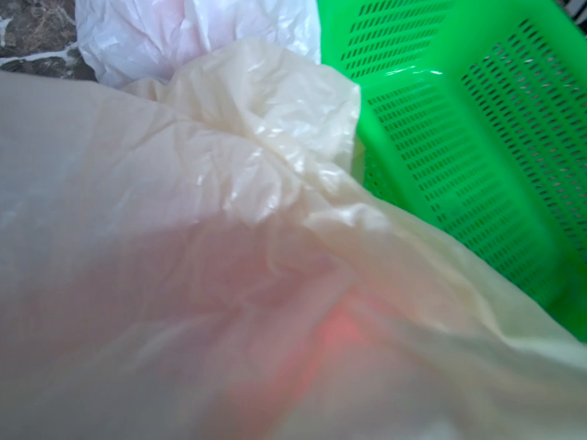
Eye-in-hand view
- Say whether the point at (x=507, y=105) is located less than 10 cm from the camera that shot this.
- No
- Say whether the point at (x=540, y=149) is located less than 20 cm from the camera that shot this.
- No
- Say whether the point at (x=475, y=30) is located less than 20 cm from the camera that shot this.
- No
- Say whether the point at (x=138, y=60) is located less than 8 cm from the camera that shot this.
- No
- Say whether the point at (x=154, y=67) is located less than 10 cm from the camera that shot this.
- No
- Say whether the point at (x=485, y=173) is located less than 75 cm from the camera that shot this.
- Yes
